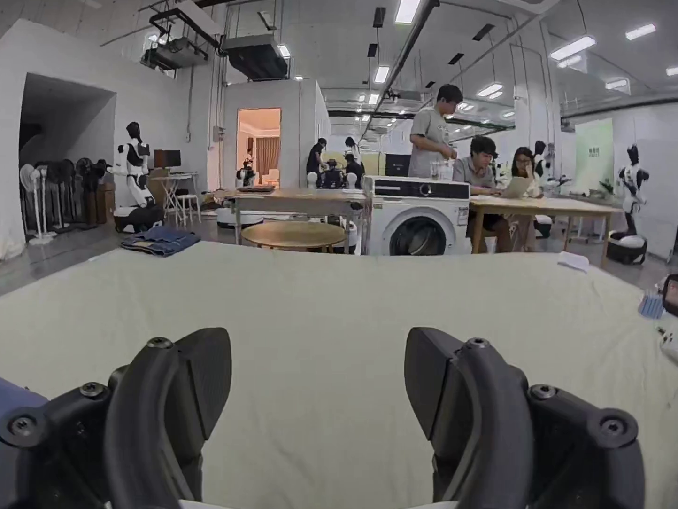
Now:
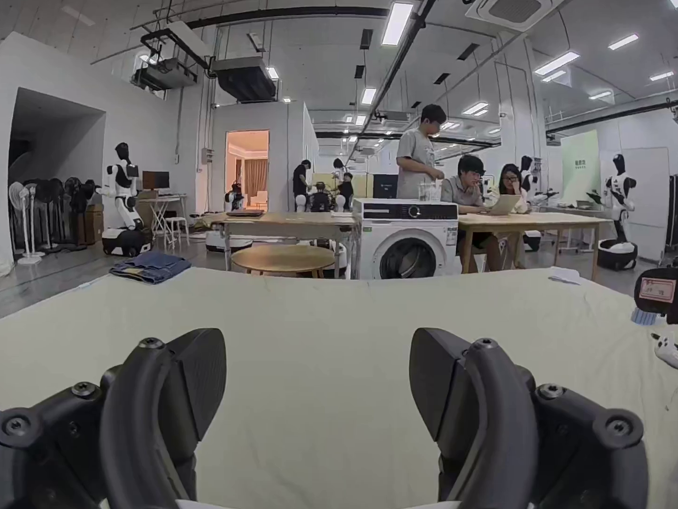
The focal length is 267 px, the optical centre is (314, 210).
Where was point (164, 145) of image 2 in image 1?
[175, 124]
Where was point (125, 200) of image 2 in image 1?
[137, 178]
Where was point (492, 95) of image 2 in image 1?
[507, 77]
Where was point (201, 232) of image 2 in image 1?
[212, 209]
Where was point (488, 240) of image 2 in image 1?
[499, 223]
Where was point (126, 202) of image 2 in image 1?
[138, 181]
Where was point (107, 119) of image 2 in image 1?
[118, 99]
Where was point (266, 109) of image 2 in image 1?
[278, 87]
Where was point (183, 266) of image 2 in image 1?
[193, 240]
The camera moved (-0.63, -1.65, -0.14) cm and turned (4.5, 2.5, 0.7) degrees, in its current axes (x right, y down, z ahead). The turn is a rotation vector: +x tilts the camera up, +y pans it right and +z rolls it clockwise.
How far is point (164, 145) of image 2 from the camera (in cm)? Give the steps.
Same point in image 1: (175, 124)
Lens distortion: too large to triangulate
Estimated depth ~ 549.7 cm
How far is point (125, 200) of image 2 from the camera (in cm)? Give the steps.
Same point in image 1: (137, 178)
Lens distortion: too large to triangulate
Estimated depth ~ 308.1 cm
